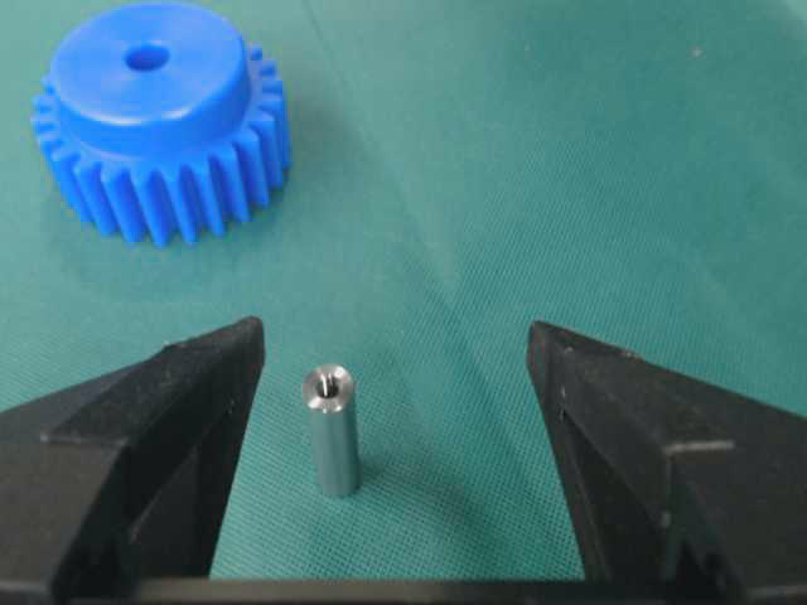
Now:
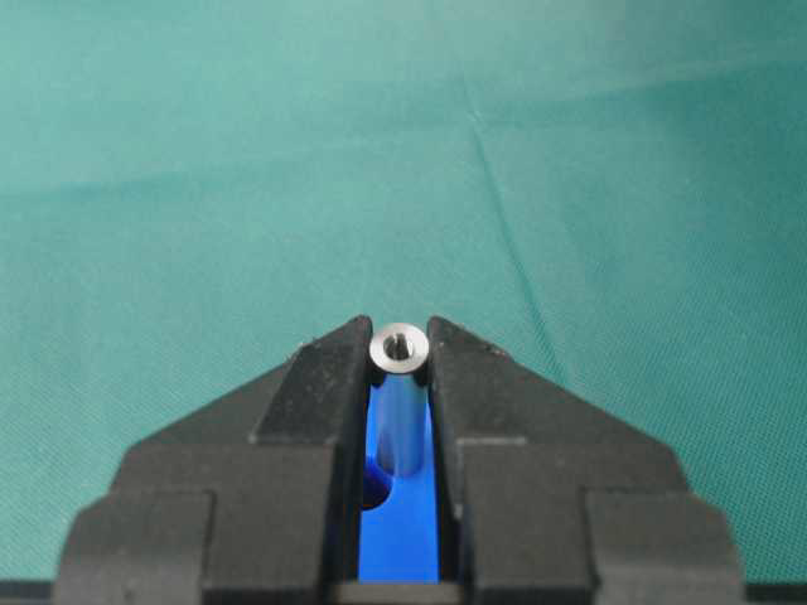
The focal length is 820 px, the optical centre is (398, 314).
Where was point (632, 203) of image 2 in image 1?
out of view
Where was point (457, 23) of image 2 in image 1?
out of view
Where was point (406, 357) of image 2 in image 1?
moved
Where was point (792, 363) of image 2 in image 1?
[513, 31]
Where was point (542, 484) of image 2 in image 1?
on the gripper
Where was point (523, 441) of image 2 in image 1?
on the gripper
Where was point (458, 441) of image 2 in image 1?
on the gripper
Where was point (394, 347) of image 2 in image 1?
moved
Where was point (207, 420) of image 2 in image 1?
on the gripper
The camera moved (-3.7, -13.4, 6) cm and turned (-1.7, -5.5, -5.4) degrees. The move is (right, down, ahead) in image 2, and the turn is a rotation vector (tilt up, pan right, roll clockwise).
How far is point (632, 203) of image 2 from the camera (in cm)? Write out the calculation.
Match in image 1: out of view, so can't triangulate
Depth by eye ≈ 30.1 cm
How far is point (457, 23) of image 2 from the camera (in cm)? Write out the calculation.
Match in image 1: out of view, so can't triangulate
Depth by eye ≈ 35.9 cm
